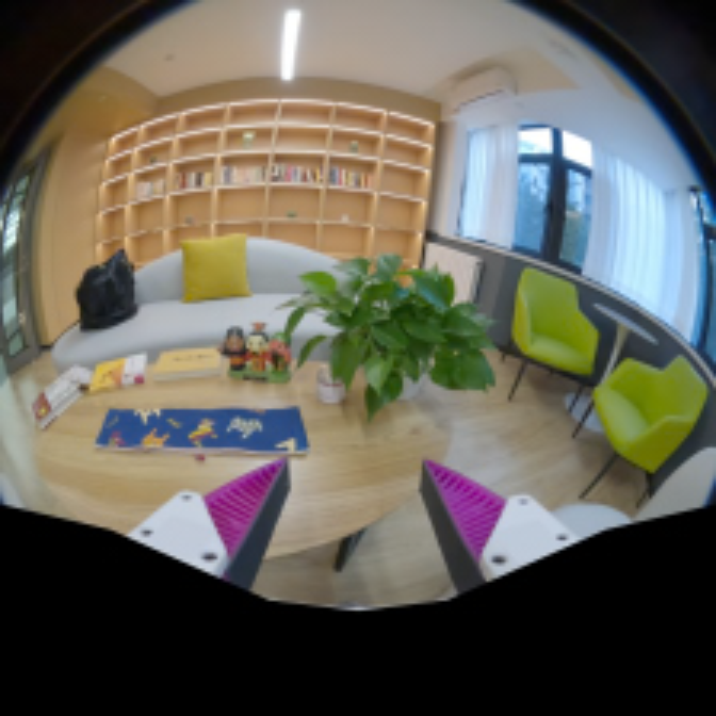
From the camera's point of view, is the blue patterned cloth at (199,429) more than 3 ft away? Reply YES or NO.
NO
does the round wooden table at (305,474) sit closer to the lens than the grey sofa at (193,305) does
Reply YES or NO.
YES
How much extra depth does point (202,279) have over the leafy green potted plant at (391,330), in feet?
2.8 ft
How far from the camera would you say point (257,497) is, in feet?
0.4 ft
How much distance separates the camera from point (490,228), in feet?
8.0 ft
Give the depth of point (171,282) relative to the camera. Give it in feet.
4.3 ft
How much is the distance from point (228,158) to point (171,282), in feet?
6.1 ft
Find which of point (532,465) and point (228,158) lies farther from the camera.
point (228,158)
